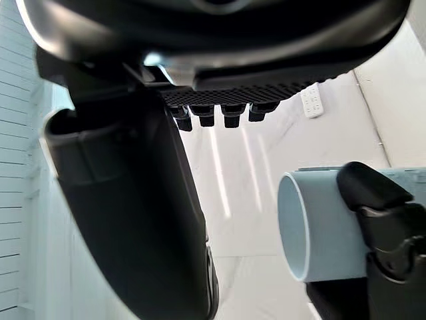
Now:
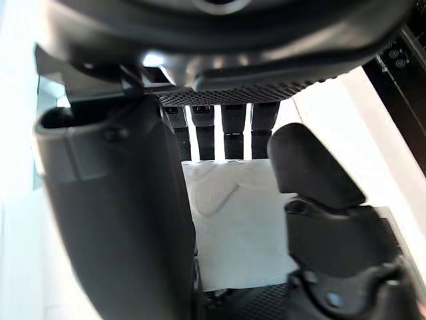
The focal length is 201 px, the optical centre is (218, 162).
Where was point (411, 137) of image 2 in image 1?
out of view
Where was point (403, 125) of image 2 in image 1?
out of view
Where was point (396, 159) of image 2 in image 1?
out of view
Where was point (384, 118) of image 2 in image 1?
out of view
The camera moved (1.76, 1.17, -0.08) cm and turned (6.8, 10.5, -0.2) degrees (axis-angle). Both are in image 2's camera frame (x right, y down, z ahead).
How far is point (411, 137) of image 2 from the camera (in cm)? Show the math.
Match in image 1: out of view, so can't triangulate
Depth ≈ 34.4 cm
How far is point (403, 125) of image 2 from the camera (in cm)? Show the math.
Match in image 1: out of view, so can't triangulate
Depth ≈ 35.5 cm
